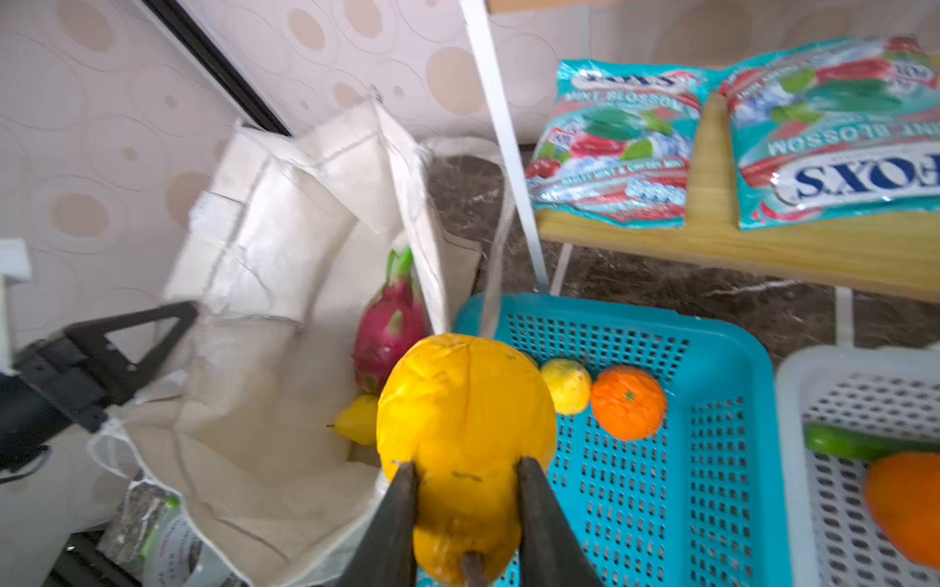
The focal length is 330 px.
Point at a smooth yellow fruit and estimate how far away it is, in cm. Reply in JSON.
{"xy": [465, 404], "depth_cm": 9.0}
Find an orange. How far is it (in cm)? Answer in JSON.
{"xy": [628, 398], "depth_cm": 30.8}
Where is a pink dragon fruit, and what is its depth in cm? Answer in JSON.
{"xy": [393, 325], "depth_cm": 39.2}
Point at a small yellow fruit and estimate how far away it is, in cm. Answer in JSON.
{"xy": [566, 377], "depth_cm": 32.8}
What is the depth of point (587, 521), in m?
0.322
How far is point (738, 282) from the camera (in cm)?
37.7
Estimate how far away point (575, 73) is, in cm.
31.5
